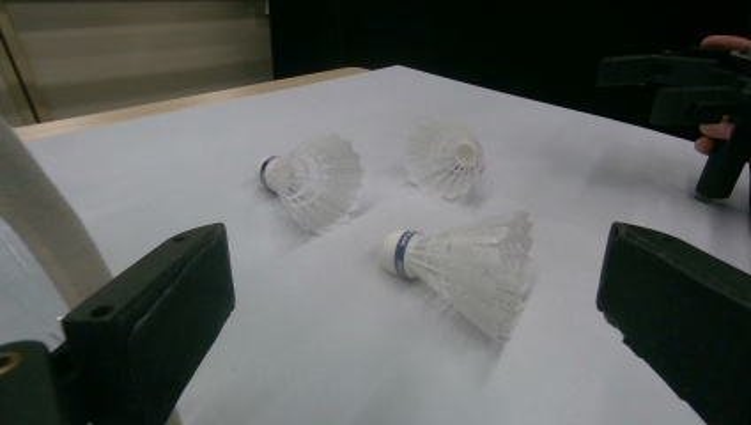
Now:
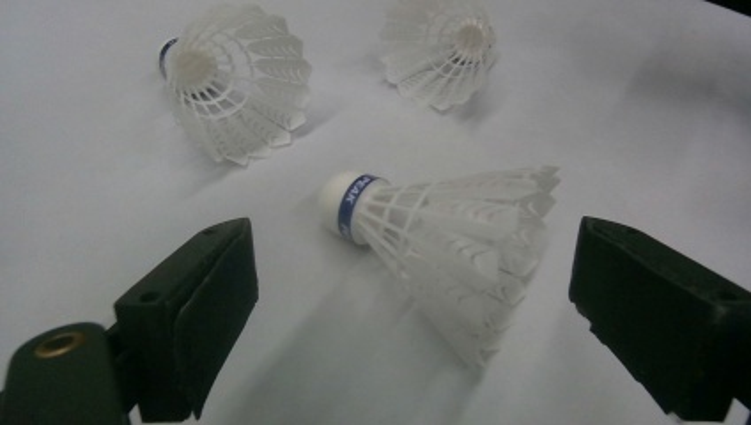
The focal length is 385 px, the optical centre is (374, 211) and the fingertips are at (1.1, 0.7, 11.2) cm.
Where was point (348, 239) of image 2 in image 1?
[401, 274]
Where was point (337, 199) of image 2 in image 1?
[392, 245]
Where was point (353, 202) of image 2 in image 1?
[405, 245]
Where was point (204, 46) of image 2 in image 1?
[292, 161]
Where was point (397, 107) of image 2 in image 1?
[419, 198]
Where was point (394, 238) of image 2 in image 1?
[435, 261]
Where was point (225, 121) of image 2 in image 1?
[303, 207]
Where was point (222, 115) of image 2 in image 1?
[301, 204]
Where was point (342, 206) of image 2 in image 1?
[397, 248]
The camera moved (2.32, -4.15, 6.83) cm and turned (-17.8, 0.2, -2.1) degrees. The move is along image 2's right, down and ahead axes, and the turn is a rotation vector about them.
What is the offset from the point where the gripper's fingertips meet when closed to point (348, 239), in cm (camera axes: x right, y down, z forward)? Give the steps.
In image 1: (401, 274)
Lens distortion: small
Without the rotation = (401, 274) rotated by (17.8, -0.2, 2.1) degrees = (399, 154)
Parallax in y = 154 - 239 = -85 px
Pixels from centre = 154 - 211 = -57 px
Depth = (focal length * move down - pixels from centre * move ahead) / parallax = (385 * (-4.15) - (-57) * 6.83) / (-85) = (-1597.75 - (-389.31)) / (-85) = -1208.44 / (-85) = 14.2 cm
Right of the camera = (x - centre x) * depth / focal length = (348 - 374) * 14.2 / 385 = -1.0 cm
Down from the camera = (y - centre y) * depth / focal length = (239 - 211) * 14.2 / 385 = 1.0 cm
From the fingertips = (right, down, depth) - fingertips = (-1.0, 1.0, 14.2) - (1.1, 0.7, 11.2) = (-2.1, 0.3, 3.0) cm
Between the fingers? no
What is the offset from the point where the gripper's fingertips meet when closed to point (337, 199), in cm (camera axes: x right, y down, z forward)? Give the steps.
In image 1: (392, 245)
Lens distortion: small
Without the rotation = (392, 245) rotated by (17.8, -0.2, 2.1) degrees = (392, 125)
Parallax in y = 125 - 199 = -74 px
Pixels from centre = 125 - 211 = -86 px
Depth = (focal length * move down - pixels from centre * move ahead) / parallax = (385 * (-4.15) - (-86) * 6.83) / (-74) = (-1597.75 - (-587.38)) / (-74) = -1010.37 / (-74) = 13.7 cm
Right of the camera = (x - centre x) * depth / focal length = (337 - 374) * 13.7 / 385 = -1.3 cm
Down from the camera = (y - centre y) * depth / focal length = (199 - 211) * 13.7 / 385 = -0.4 cm
From the fingertips = (right, down, depth) - fingertips = (-1.3, -0.4, 13.7) - (1.1, 0.7, 11.2) = (-2.4, -1.1, 2.5) cm
Between the fingers? no
